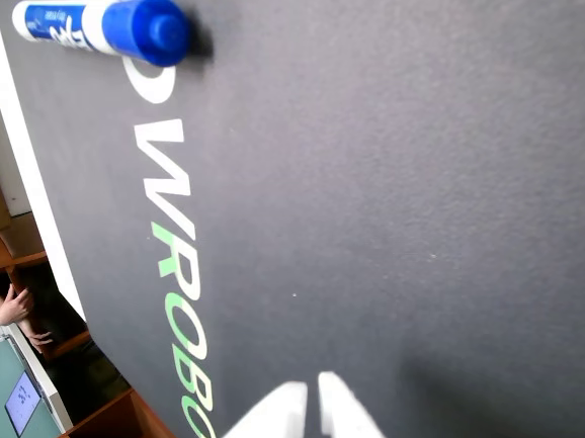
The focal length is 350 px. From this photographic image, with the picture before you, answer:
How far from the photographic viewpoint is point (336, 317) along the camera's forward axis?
4.20 inches

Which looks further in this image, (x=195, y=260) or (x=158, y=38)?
(x=195, y=260)

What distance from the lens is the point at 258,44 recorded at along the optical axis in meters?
0.093

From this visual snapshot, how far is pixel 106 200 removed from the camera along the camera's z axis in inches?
7.94

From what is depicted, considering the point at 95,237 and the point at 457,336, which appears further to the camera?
the point at 95,237

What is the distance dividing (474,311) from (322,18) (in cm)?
7.3

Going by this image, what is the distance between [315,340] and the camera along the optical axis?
0.117m

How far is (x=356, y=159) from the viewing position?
84mm

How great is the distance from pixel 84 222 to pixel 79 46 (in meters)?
0.148

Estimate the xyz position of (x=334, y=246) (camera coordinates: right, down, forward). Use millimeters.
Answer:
(12, 8, 98)

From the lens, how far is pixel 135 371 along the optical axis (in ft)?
0.946

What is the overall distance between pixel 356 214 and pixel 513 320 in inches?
1.59

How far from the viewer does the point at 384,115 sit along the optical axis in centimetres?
7.6

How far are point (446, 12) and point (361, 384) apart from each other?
10.0cm

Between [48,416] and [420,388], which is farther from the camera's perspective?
[48,416]

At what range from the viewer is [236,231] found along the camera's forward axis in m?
0.127

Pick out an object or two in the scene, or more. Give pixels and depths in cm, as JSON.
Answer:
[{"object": "blue marker", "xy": [102, 27], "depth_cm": 10.6}]

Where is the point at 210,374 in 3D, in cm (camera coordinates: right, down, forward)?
(-4.4, 8.3, 18.7)
